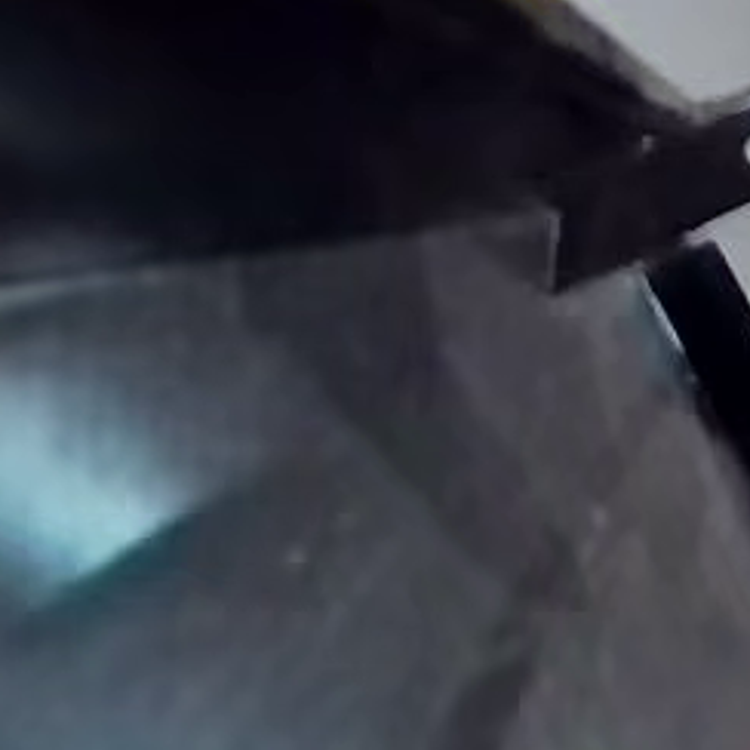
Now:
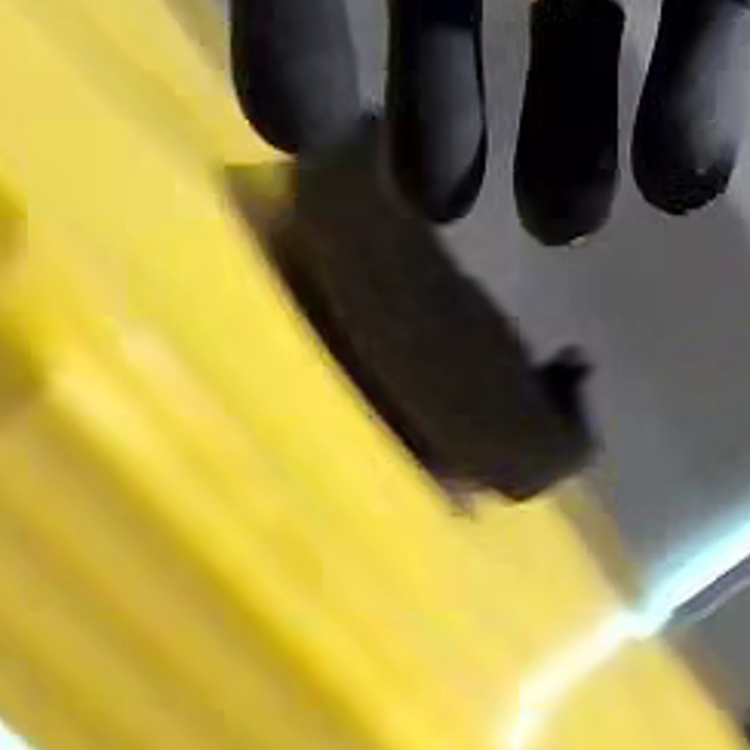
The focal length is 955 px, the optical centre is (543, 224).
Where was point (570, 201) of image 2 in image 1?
moved
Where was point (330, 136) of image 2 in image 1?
moved
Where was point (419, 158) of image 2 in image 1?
moved
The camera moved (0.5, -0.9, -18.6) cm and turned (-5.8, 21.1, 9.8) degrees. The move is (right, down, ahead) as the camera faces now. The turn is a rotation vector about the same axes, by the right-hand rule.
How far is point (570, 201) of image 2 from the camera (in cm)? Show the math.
In image 1: it moved, so can't triangulate
Depth ≈ 13.5 cm
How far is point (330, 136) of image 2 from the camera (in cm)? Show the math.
In image 1: it moved, so can't triangulate
Depth ≈ 13.3 cm
